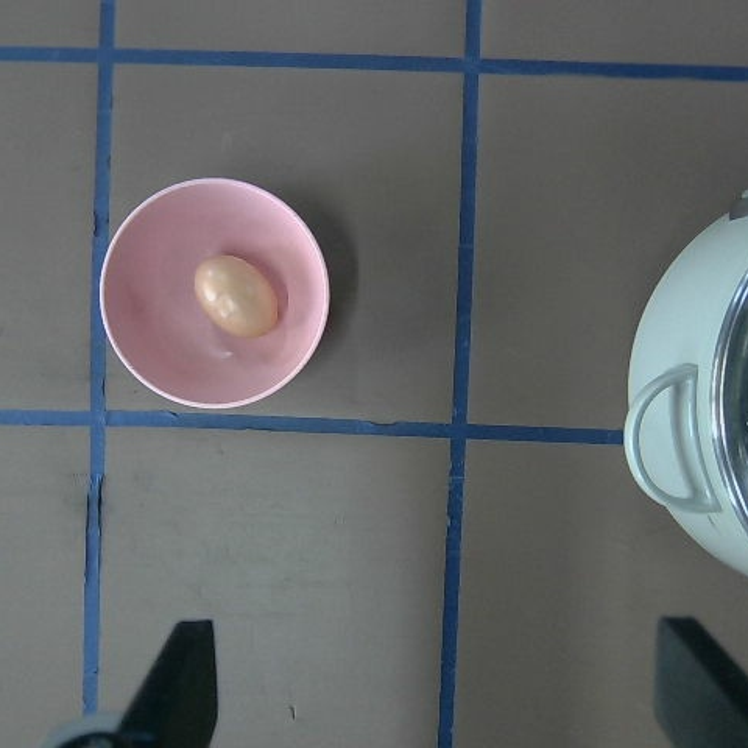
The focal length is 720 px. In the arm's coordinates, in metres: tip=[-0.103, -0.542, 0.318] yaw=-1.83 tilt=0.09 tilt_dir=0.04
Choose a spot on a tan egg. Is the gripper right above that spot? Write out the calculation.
Tan egg: at (234, 292)
Where the gripper would land: (407, 454)
Gap right in the image ~ -0.109 m
Gap up in the image ~ 0.106 m
Image right, in the arm's axes = (cos(yaw), sin(yaw)) = (cos(-1.83), sin(-1.83)) = (-0.256, -0.967)
Image up, in the arm's axes = (-sin(yaw), cos(yaw)) = (0.967, -0.256)
Move = gap right * image right + gap up * image up = -0.109 * (-0.256, -0.967) + 0.106 * (0.967, -0.256) = (0.130, 0.078) m
Goal = tip + move = (-0.103, -0.542) + (0.130, 0.078) = (0.027, -0.464) m
Length of the move = sqrt(0.130**2 + 0.078**2) = 0.152 m
Lined up (within 0.02 m)? 0.152 >= 0.02, so no
